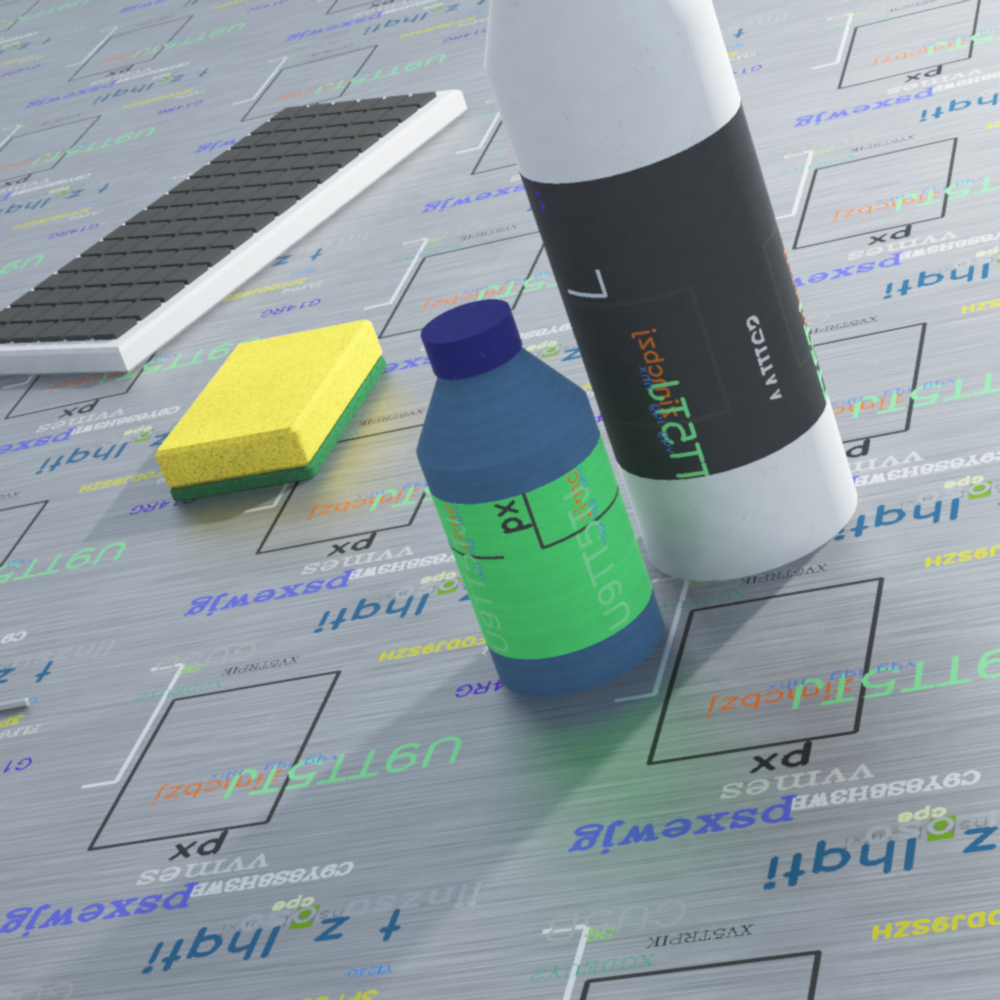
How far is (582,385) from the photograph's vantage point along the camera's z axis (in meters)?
1.098

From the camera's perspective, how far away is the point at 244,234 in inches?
53.58

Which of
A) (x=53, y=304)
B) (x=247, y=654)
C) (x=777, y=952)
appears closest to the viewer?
(x=777, y=952)

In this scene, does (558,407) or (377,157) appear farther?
(377,157)

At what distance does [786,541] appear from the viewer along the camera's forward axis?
2.971ft

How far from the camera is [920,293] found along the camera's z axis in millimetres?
1072

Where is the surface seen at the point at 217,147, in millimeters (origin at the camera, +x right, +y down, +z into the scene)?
(-166, -207, 1582)

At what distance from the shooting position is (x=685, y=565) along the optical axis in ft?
3.011

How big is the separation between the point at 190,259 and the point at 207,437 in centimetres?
26.4

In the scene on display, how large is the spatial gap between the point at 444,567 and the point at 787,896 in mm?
282

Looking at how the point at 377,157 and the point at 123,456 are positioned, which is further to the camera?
the point at 377,157

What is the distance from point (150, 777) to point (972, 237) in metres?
0.418

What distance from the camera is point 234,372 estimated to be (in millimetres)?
1169

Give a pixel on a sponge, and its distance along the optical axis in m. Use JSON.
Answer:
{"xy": [272, 412], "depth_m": 1.113}

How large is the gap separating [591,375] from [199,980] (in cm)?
24.5

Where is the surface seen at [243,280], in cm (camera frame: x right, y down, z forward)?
(-12.8, -11.0, 134.5)

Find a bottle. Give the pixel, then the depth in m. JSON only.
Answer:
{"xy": [532, 510], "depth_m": 0.848}

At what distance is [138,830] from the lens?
0.888m

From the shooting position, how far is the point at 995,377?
3.227 feet
